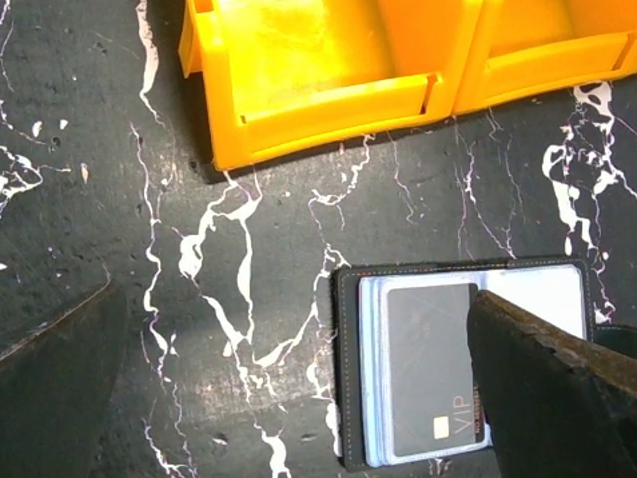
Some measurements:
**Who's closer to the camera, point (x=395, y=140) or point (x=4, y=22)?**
Closer: point (x=4, y=22)

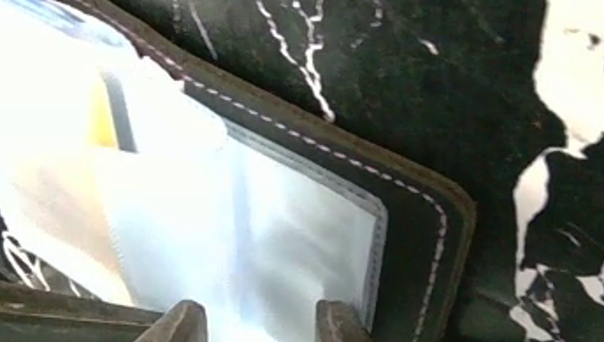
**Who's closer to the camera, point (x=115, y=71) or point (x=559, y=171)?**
Closer: point (x=559, y=171)

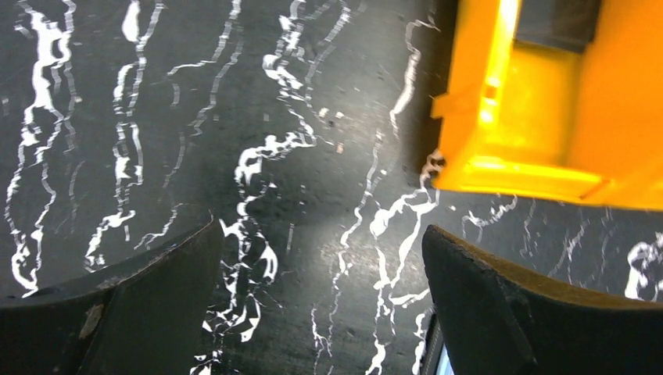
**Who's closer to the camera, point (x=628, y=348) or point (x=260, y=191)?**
Closer: point (x=628, y=348)

